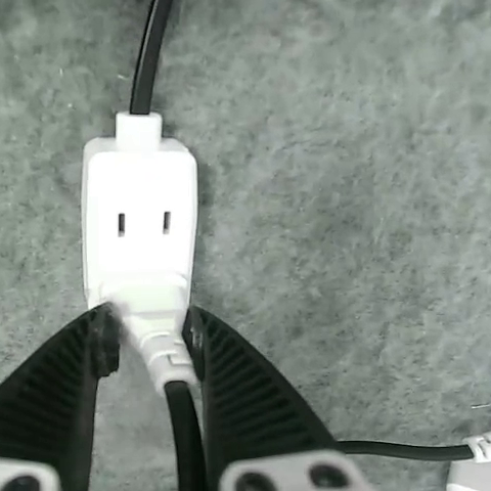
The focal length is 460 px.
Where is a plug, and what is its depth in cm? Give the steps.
Position in the image: (138, 205)
Endpoints: (139, 116), (139, 351)
Size in pixels = 351 - 116 = 235 px
True size ~ 6.2 cm
Depth = focal length * true size / size in pixels = 460 * 6.2 / 235 = 12.1 cm
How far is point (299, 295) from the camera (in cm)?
15.7
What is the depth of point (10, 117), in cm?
12.3
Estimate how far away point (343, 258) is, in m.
0.15
